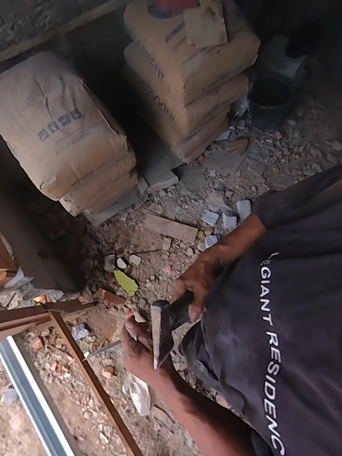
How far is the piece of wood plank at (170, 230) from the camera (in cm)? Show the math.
Edge pixels: (144, 220), (196, 236)
Real size ≈ 35.3 cm
Size in the image = √((196 - 144)² + (236 - 220)²) = 54 px
Focal length ≈ 220 px
Depth = focal length × real size / size in the image = 220 × 35.3 / 54 = 143.8 cm
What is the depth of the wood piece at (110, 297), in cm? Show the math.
Edge pixels: (96, 292), (125, 303)
Real size ≈ 19.0 cm
Size in the image = √((125 - 96)² + (303 - 292)²) = 31 px
Depth = focal length × real size / size in the image = 220 × 19.0 / 31 = 134.8 cm
